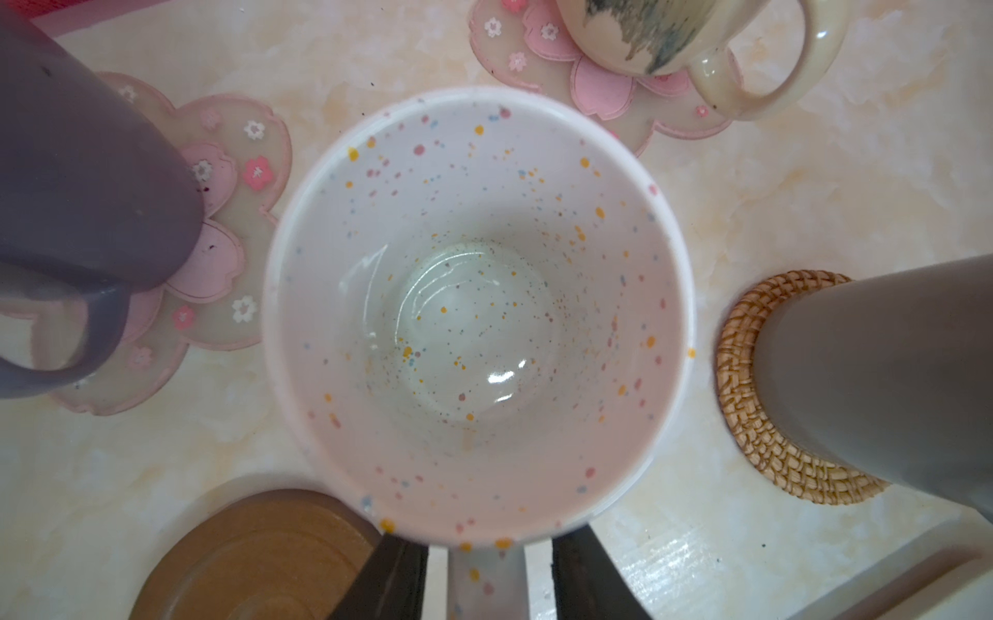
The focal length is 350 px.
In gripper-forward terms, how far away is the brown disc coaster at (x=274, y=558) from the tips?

2.5 cm

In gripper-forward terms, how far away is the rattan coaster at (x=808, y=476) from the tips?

5.2 cm

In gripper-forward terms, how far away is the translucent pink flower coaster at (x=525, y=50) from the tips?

16.9 cm

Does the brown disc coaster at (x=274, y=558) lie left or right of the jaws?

left

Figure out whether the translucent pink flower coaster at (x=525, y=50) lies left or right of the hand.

right

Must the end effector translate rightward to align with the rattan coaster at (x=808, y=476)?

yep

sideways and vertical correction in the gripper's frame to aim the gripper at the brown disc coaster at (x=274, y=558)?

left 8.8 cm and down 6.7 cm

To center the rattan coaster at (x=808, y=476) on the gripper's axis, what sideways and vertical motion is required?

right 15.7 cm and down 5.8 cm

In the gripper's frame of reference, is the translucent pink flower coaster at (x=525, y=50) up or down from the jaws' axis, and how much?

up 11.9 cm

